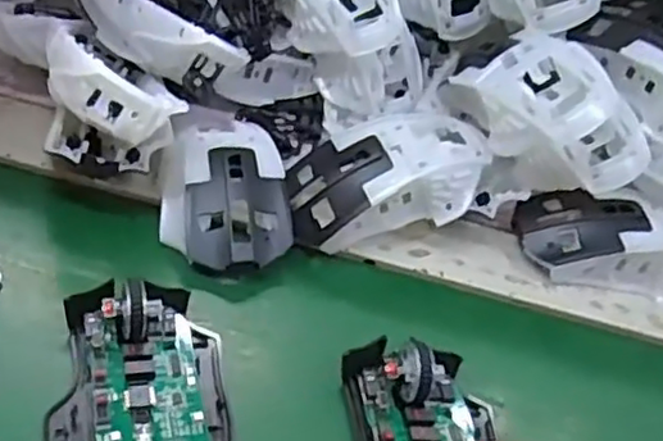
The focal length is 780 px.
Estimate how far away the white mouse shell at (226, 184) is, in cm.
40.0
